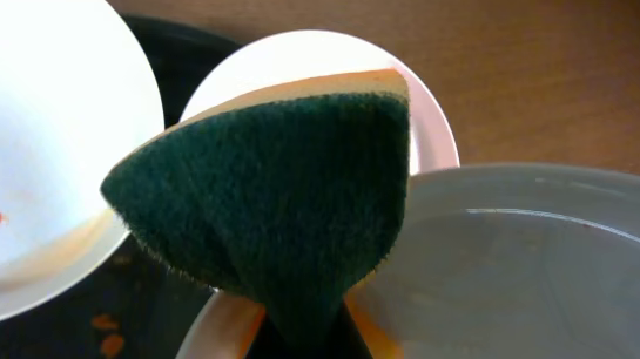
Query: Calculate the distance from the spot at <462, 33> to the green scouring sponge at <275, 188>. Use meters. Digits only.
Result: 0.37
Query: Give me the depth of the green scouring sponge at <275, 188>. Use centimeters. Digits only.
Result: 7
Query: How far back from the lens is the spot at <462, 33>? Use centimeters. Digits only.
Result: 37
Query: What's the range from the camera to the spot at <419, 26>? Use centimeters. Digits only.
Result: 35
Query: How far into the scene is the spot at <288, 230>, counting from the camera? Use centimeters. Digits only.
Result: 7
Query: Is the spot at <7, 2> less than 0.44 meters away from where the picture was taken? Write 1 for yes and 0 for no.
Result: 1
